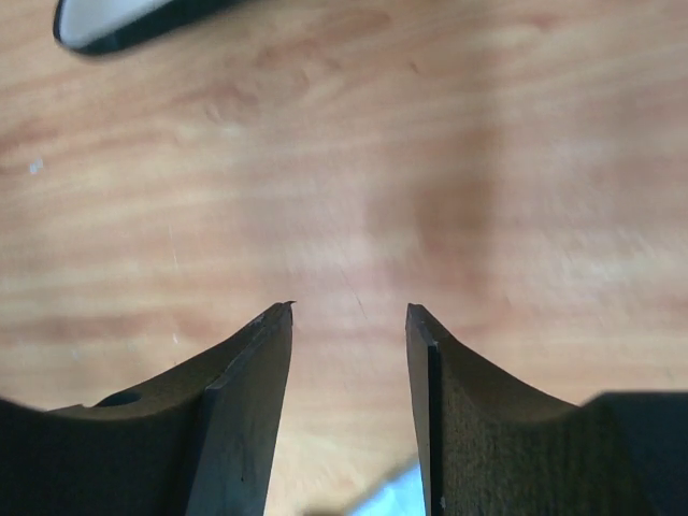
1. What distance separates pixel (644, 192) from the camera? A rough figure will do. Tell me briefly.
Pixel (644, 192) sits 16 cm from the camera.
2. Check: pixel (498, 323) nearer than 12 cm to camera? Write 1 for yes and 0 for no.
0
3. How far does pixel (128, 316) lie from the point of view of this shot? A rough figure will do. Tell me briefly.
The distance between the lens and pixel (128, 316) is 24 cm.
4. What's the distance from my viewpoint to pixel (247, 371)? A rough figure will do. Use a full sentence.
From where the picture was taken, pixel (247, 371) is about 9 cm away.
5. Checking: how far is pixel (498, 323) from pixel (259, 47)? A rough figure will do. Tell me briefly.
From pixel (498, 323) to pixel (259, 47) it is 14 cm.
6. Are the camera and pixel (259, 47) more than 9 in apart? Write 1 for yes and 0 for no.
0
